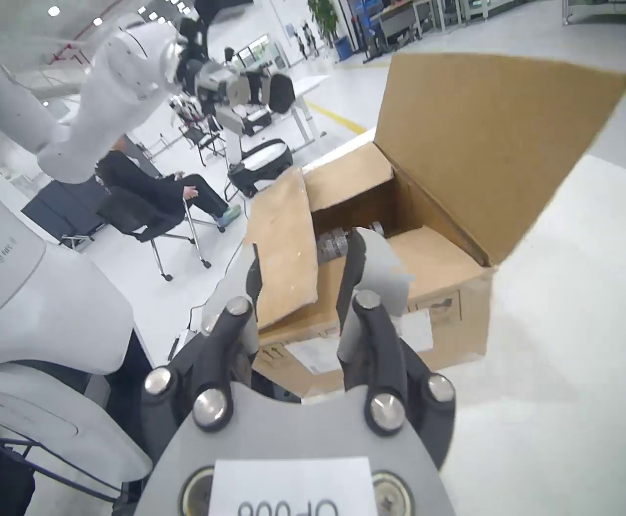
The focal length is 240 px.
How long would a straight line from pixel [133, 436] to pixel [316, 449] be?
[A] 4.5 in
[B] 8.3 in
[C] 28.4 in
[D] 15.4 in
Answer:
C
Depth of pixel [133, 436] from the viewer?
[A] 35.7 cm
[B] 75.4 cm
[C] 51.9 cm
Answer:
C
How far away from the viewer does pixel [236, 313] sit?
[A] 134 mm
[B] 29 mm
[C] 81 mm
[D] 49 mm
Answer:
C
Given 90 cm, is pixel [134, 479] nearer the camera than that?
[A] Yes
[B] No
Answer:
A
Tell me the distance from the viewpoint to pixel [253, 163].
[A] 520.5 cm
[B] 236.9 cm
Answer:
B
